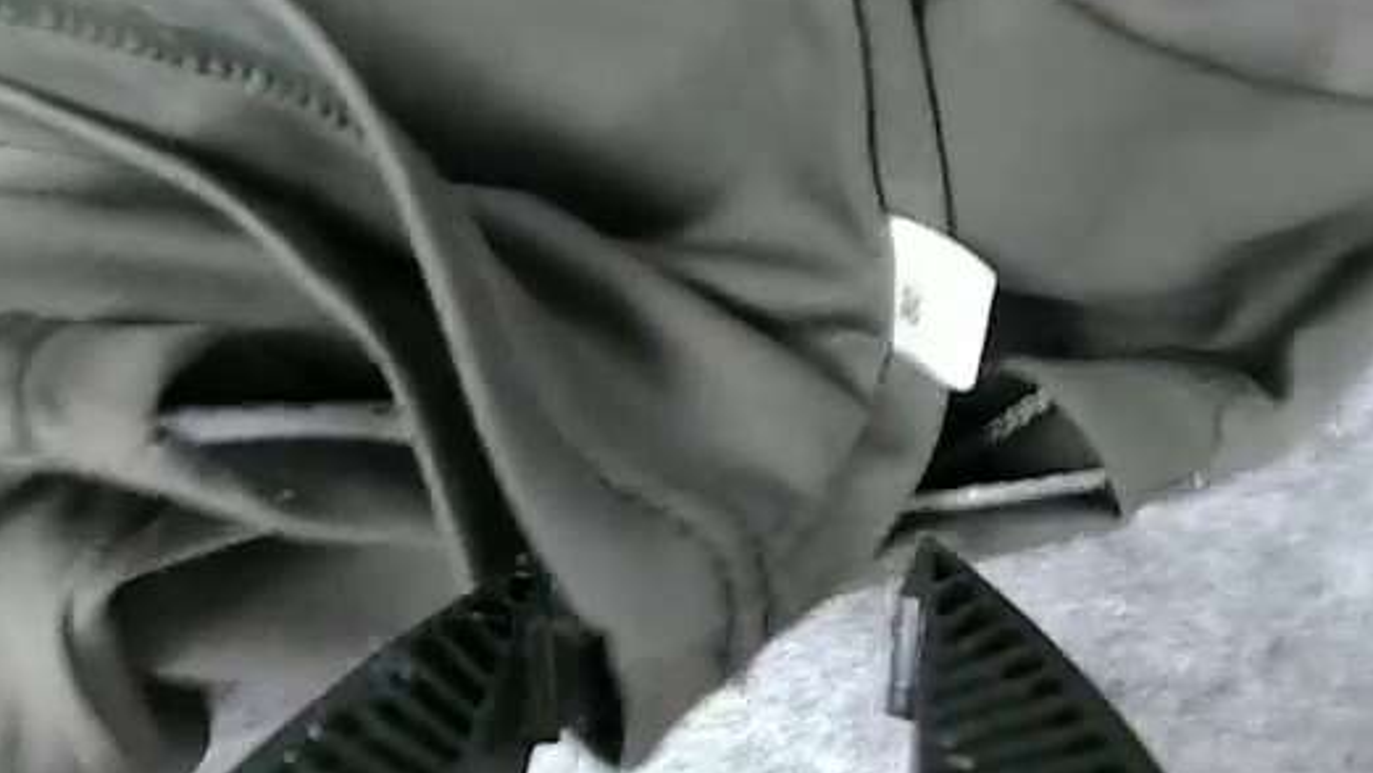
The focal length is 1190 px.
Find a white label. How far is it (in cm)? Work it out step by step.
Position in the image: (940, 303)
Edges: (892, 303), (992, 303)
Span in pixels = 992 - 892 = 100 px
True span ~ 1.3 cm
Depth = focal length * true span / span in pixels = 1190 * 1.3 / 100 = 15.5 cm
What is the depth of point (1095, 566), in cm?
18.5
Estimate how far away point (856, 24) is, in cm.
15.3
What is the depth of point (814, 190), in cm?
16.0
